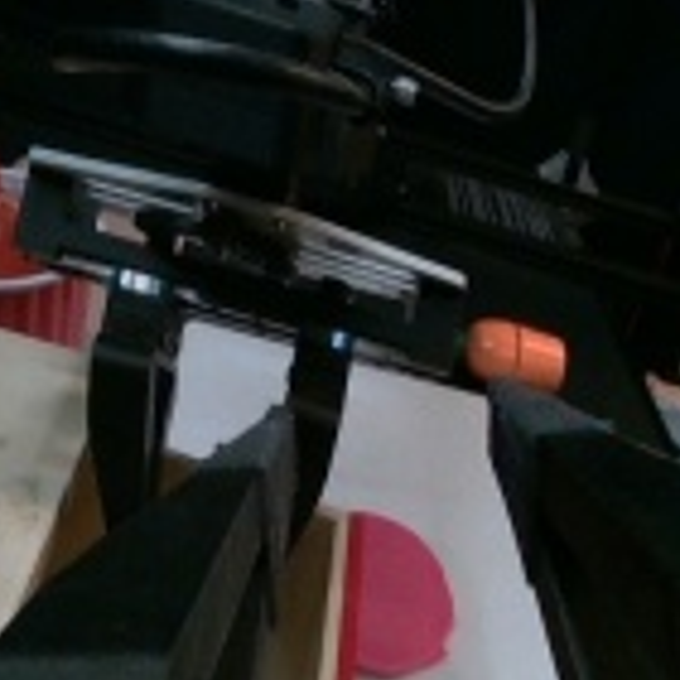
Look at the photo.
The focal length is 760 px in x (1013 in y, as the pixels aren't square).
For the spot at pixel (x=36, y=634) and the spot at pixel (x=190, y=291), which is farther from the camera? Answer in JSON. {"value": "spot at pixel (x=190, y=291)"}
What distance is the spot at pixel (x=311, y=412) from the camera at? I need it in cm. Answer in JSON. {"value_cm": 24}
How much farther away does the spot at pixel (x=40, y=508) sit than the spot at pixel (x=624, y=499)? I need it in cm. Answer in JSON. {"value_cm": 14}
